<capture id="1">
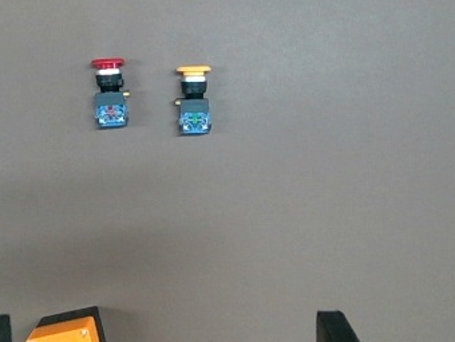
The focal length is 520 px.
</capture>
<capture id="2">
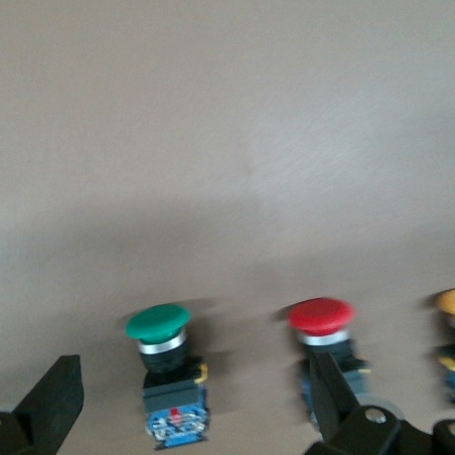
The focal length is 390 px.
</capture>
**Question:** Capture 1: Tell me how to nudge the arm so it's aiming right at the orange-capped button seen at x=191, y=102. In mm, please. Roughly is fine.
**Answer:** To center the orange-capped button seen at x=191, y=102 on the tool axis, the gripper moves 7mm right and 45mm up.

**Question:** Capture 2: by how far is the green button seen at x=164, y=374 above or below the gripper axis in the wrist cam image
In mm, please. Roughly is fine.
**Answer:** The up/down offset of the green button seen at x=164, y=374 from the tool axis, in the gripper's own frame, is 40mm down.

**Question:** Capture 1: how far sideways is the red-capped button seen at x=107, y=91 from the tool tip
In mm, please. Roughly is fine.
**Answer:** Relative to the jaws, the side-to-side position of the red-capped button seen at x=107, y=91 is 88mm left.

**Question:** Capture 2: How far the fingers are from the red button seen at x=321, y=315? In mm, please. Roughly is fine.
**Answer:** The gap between the jaw tips and the red button seen at x=321, y=315 is about 98mm.

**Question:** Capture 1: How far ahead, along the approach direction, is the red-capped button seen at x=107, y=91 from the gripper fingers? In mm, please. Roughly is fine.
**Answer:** Depth-wise, along the approach, the red-capped button seen at x=107, y=91 lies in front of the fingers by 437mm.

